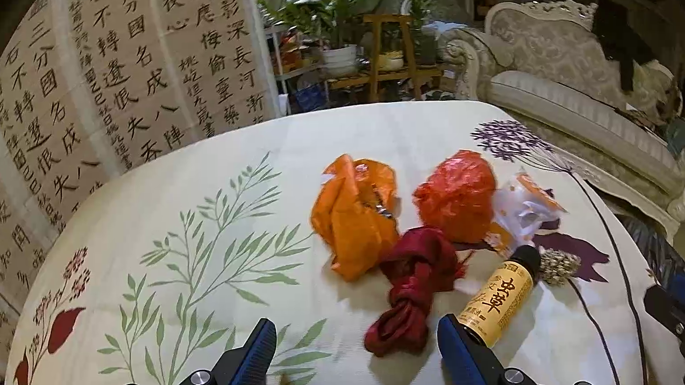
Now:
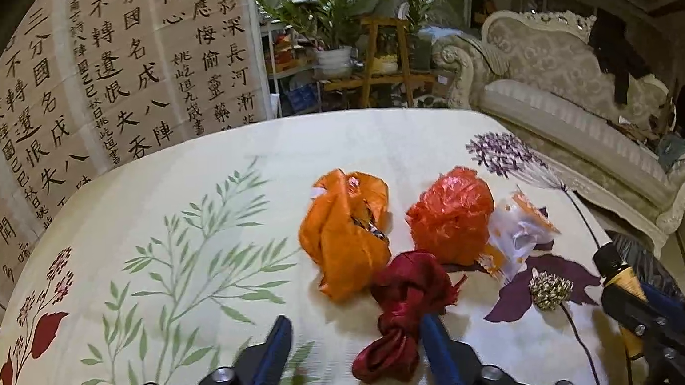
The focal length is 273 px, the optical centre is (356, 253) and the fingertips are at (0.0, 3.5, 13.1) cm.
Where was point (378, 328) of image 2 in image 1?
[388, 302]
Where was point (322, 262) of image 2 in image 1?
[333, 242]
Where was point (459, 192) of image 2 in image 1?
[462, 170]
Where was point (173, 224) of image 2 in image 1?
[189, 218]
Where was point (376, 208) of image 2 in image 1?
[384, 192]
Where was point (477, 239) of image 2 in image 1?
[482, 216]
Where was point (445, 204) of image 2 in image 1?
[449, 183]
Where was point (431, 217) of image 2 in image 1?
[436, 196]
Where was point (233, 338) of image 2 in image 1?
[248, 319]
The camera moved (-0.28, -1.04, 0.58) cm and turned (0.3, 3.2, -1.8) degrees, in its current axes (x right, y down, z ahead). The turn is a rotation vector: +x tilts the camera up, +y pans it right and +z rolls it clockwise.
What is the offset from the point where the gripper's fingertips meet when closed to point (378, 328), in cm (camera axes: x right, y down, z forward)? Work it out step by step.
Same point in image 1: (388, 302)
Lens distortion: too large to triangulate
Depth by eye ~ 13.9 cm
Right of the camera ~ 1.2 cm
Down from the camera ~ 4.0 cm
From the fingertips = (right, down, depth) - fingertips = (1.2, 4.0, 13.9) - (0.0, 3.5, 13.1) = (1.2, 0.5, 0.8) cm
Would closing now pinch that exact spot? maybe
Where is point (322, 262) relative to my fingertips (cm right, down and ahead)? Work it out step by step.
Same point in image 1: (333, 242)
Lens distortion: small
Corrected for the turn = (333, 242) rotated by (-0.3, -3.2, 1.8) degrees = (318, 242)
Shift in y = 242 - 262 = -20 px
Pixels from centre = 242 - 253 = -11 px
Depth = (focal length * move down - pixels from centre * move ahead) / shift = (273 * (-1.04) - (-11) * 0.58) / (-20) = (-283.92 - (-6.38)) / (-20) = -277.54 / (-20) = 13.9 cm
Right of the camera = (x - centre x) * depth / focal length = (322 - 356) * 13.9 / 273 = -1.7 cm
Down from the camera = (y - centre y) * depth / focal length = (262 - 253) * 13.9 / 273 = 0.5 cm
From the fingertips = (right, down, depth) - fingertips = (-1.7, 0.5, 13.9) - (0.0, 3.5, 13.1) = (-1.7, -3.0, 0.8) cm
Would closing now pinch that exact spot? no
